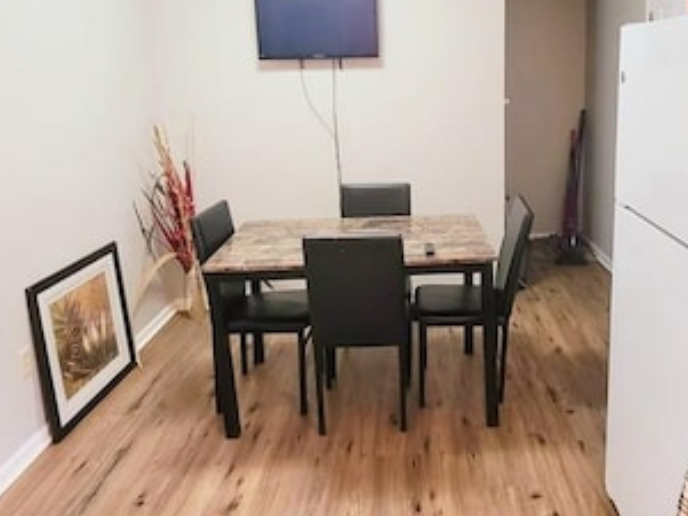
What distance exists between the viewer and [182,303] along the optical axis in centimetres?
399

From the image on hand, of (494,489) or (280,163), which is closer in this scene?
(494,489)

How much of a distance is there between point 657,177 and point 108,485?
2270mm

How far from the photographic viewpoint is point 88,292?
9.94 ft

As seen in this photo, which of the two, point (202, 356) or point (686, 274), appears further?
point (202, 356)

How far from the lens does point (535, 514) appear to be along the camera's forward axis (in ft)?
7.03

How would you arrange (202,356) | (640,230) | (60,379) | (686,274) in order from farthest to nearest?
1. (202,356)
2. (60,379)
3. (640,230)
4. (686,274)

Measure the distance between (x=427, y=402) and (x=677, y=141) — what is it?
184 cm

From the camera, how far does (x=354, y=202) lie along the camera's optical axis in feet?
10.7

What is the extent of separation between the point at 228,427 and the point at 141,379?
0.79 meters

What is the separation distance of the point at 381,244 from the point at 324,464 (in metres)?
0.90

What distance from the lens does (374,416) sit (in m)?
2.79

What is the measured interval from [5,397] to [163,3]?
89.3 inches

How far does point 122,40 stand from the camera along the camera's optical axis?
10.7 feet

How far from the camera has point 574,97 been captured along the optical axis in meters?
4.56

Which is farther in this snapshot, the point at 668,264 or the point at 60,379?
the point at 60,379

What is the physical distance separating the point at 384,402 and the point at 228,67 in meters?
2.19

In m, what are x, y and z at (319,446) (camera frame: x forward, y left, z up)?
(2.64, 0.06, -0.73)

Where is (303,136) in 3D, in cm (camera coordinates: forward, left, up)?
(372, 23, 80)

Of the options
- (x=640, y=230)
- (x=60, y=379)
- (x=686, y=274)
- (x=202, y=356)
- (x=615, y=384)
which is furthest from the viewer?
(x=202, y=356)

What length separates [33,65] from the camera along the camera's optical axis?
257 cm

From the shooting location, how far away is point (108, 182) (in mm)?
3232

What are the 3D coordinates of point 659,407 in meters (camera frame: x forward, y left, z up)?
(1.57, -0.87, -0.40)
